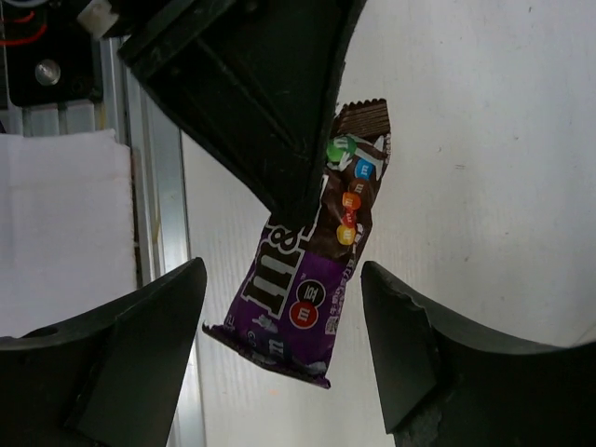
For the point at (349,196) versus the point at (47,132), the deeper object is the point at (47,132).
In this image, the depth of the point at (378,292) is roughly 12.1 centimetres.
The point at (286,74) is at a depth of 10.8 centimetres.
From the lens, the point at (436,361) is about 7.1 centimetres away.
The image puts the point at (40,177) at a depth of 28.3 centimetres.
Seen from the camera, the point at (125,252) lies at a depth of 27.4 centimetres.
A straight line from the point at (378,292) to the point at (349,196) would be 3.8 centimetres long.
